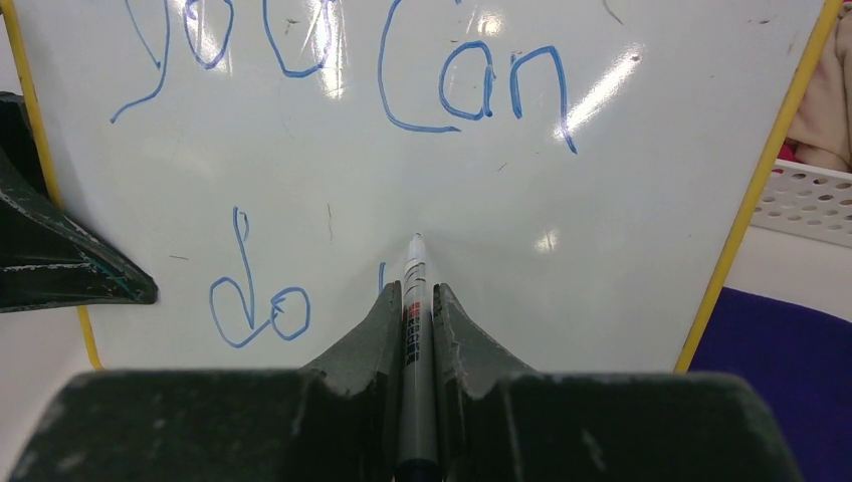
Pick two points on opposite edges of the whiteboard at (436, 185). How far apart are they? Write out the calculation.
Actual span ≈ 35.0 cm
Edges: (59, 185), (749, 185)
Apparent span = 749 - 59 = 690 px
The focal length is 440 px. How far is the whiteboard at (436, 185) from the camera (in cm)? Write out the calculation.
Distance = focal length · actual span / apparent span = 440 · 35.0 / 690 = 22.3 cm
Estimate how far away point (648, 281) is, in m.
0.218
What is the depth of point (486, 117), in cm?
19.7
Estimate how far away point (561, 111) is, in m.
0.192
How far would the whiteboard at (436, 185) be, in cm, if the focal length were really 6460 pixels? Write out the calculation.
Distance = focal length · actual span / apparent span = 6460 · 35.0 / 690 = 327.7 cm
